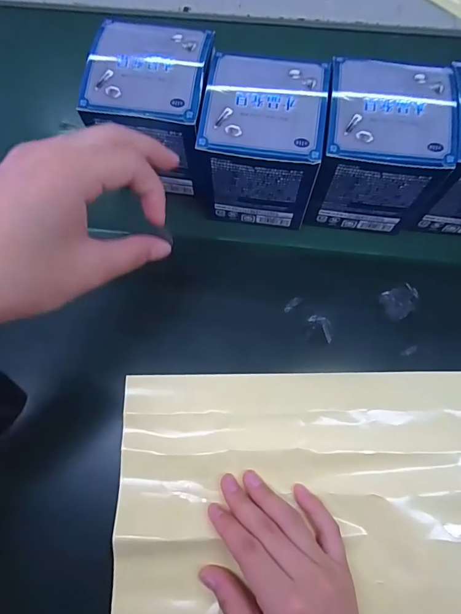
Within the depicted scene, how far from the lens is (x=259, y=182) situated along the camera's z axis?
27.6 cm

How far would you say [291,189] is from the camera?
28.0cm

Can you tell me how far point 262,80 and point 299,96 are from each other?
27mm

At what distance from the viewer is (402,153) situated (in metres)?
0.249

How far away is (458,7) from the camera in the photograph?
0.395 meters

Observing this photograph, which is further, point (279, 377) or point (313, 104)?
point (279, 377)

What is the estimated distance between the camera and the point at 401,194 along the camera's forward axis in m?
0.278

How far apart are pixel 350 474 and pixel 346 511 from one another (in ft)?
0.081

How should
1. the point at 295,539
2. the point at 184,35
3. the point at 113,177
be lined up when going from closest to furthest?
the point at 113,177 < the point at 295,539 < the point at 184,35

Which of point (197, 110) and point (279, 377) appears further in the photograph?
point (279, 377)

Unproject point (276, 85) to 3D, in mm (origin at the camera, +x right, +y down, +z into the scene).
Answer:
(31, -146, 261)

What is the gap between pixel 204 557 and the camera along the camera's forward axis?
26.5 centimetres

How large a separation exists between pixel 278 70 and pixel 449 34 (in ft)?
0.817

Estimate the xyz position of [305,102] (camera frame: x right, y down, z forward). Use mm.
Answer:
(48, -132, 256)

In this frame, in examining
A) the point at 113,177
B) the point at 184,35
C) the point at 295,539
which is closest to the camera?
the point at 113,177

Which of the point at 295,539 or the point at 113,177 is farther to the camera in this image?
the point at 295,539

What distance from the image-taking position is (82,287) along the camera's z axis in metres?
0.184

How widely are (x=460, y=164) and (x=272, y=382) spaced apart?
0.661 ft

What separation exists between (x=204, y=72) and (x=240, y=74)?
24mm

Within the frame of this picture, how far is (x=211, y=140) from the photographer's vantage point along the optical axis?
0.253 metres

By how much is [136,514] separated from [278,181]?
0.816ft

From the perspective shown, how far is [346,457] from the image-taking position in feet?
0.930

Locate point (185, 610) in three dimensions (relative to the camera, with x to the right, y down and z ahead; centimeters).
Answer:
(-3.0, 20.0, 26.2)
